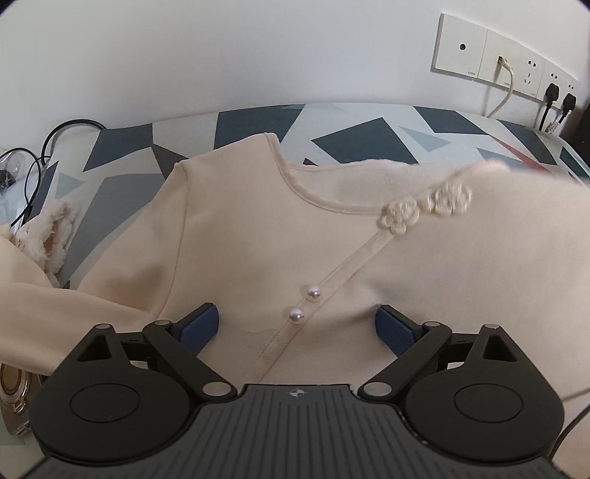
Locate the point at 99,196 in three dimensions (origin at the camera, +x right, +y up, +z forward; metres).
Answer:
(-0.207, 0.050, 0.231)

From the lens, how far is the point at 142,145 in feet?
0.901

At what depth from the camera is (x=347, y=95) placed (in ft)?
1.053

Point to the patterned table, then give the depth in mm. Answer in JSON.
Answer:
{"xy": [353, 140], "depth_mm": 266}

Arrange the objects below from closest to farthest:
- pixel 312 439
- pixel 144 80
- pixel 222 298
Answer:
pixel 312 439, pixel 222 298, pixel 144 80

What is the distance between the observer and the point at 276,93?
31.1 cm

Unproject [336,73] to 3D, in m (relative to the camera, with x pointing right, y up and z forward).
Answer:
(0.050, 0.215, 0.296)

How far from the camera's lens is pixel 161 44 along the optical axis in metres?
0.232

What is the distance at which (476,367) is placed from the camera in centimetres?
6.0

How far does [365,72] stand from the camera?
0.972 feet

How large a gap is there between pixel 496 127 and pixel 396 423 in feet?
1.499

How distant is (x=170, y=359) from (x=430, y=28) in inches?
16.25

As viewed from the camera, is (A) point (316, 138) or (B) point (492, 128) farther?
(B) point (492, 128)

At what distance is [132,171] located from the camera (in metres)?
0.247

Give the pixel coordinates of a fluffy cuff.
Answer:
(55, 233)

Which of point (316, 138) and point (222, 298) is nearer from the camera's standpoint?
point (222, 298)

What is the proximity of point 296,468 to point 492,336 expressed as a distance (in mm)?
82

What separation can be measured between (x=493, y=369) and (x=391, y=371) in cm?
3.2

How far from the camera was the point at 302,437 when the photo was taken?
0.147ft
